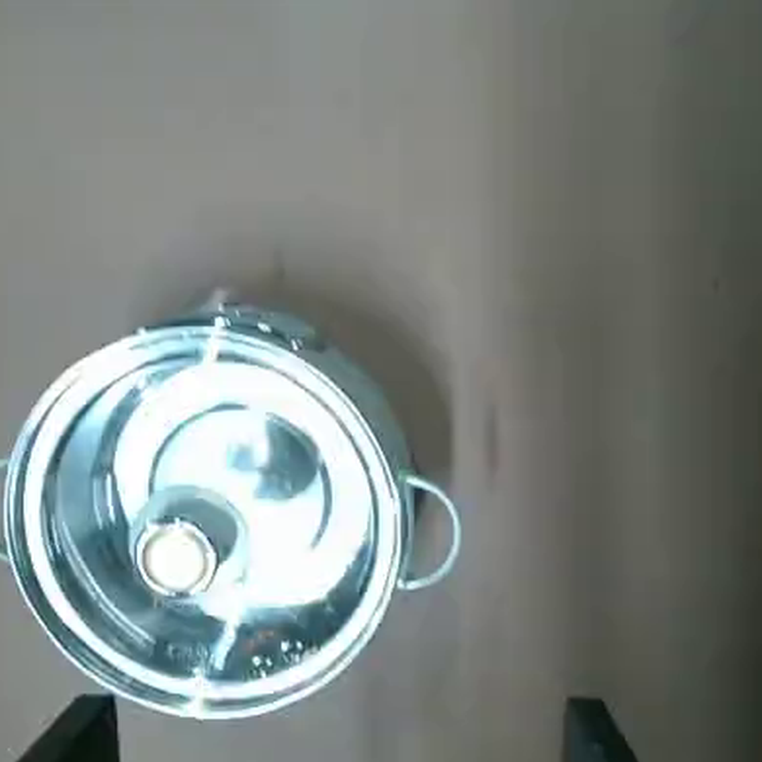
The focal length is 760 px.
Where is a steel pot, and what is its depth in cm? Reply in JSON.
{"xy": [210, 522], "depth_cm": 42.8}
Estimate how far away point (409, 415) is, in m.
0.57
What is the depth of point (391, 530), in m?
0.47
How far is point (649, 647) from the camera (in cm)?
59.9
